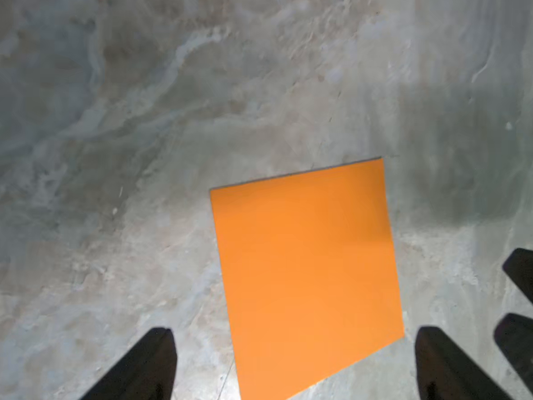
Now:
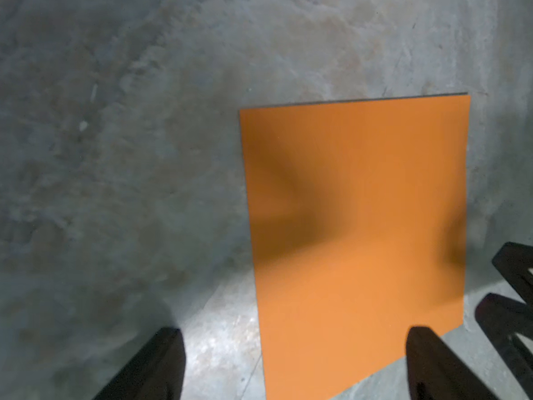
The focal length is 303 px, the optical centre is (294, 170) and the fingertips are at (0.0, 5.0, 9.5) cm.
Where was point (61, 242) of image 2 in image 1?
[101, 282]
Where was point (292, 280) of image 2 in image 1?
[254, 302]
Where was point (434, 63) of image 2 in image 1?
[349, 141]
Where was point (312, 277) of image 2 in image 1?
[270, 299]
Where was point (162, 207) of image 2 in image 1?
[162, 256]
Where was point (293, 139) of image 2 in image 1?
[248, 204]
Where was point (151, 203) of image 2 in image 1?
[155, 254]
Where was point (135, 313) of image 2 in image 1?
[145, 327]
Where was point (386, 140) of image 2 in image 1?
[318, 198]
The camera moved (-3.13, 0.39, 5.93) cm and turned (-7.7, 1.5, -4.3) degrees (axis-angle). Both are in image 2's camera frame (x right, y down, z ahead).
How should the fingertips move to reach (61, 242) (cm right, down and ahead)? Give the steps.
In image 1: (101, 282)
Lens distortion: small
Without the rotation = (101, 282) rotated by (7.7, -1.5, 4.3) degrees = (91, 225)
Shift in x = 91 - 61 = 30 px
Pixels from centre = 91 - 294 = -203 px
Depth = (focal length × move right - pixels from centre × move ahead) / shift = (303 × (-3.13) - (-203) × 5.93) / 30 = (-948.39 - (-1203.79)) / 30 = 255.4 / 30 = 8.5 cm
Right of the camera = (x - centre x) × depth / focal length = (61 - 294) × 8.5 / 303 = -6.5 cm
Down from the camera = (y - centre y) × depth / focal length = (242 - 170) × 8.5 / 303 = 2.0 cm
From the fingertips = (right, down, depth) - fingertips = (-6.5, 2.0, 8.5) - (0.0, 5.0, 9.5) = (-6.5, -3.0, -1.0) cm
If I closed now, would that point be between the fingertips? no
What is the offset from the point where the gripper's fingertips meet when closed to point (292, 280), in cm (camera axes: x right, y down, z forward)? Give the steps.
In image 1: (254, 302)
Lens distortion: small
Without the rotation = (254, 302) rotated by (7.7, -1.5, 4.3) degrees = (240, 253)
Shift in x = 240 - 292 = -52 px
Pixels from centre = 240 - 294 = -54 px
Depth = (focal length × move right - pixels from centre × move ahead) / shift = (303 × (-3.13) - (-54) × 5.93) / (-52) = (-948.39 - (-320.22)) / (-52) = -628.17 / (-52) = 12.1 cm
Right of the camera ≈ -0.1 cm
Down from the camera ≈ 4.1 cm
From the fingertips = (right, down, depth) - fingertips = (-0.1, 4.1, 12.1) - (0.0, 5.0, 9.5) = (-0.1, -0.9, 2.6) cm
If I closed now, would that point be between the fingertips? no
